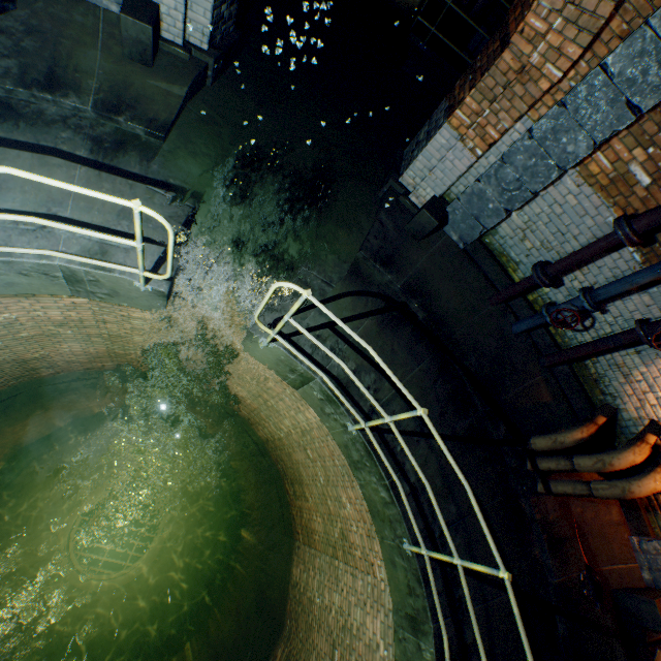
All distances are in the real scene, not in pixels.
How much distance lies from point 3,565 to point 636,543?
15.1 meters

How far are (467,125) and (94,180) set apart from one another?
4619 mm

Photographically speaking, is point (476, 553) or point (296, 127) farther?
point (296, 127)

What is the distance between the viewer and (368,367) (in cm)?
428

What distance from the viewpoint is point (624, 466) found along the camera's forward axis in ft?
12.6

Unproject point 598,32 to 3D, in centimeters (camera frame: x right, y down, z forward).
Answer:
(269, -299, 331)

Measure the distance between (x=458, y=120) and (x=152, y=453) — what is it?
13.5m

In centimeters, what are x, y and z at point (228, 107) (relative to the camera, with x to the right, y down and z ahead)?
(-152, -334, 495)

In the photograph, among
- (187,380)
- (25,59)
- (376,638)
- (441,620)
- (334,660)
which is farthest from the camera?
(187,380)

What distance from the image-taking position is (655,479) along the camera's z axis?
3.74 meters

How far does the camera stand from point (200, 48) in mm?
4516

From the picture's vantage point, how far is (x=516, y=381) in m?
5.15

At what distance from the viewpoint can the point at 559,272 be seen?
4410 millimetres

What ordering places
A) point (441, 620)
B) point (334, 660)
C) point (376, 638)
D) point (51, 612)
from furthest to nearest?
1. point (51, 612)
2. point (334, 660)
3. point (376, 638)
4. point (441, 620)

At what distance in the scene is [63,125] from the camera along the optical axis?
3.67 meters

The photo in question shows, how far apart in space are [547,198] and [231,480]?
12763 millimetres

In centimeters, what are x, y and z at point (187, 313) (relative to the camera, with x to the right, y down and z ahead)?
(-203, -24, 468)

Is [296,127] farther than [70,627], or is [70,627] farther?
[70,627]

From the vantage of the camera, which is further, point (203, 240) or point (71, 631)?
point (71, 631)

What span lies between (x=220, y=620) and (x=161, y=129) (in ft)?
41.6

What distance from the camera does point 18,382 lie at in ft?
21.5

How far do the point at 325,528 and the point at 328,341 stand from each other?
4.22 m

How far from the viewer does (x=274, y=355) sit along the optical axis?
4.05 metres
